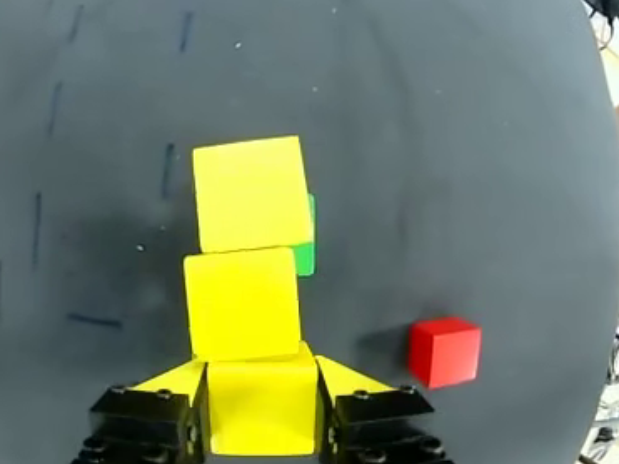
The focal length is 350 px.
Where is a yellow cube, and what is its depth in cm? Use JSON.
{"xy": [251, 187], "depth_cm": 9.7}
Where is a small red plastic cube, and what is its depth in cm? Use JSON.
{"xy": [442, 346], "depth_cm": 15.3}
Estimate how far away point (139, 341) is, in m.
0.181
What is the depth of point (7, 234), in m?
0.183
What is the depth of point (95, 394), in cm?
17.9
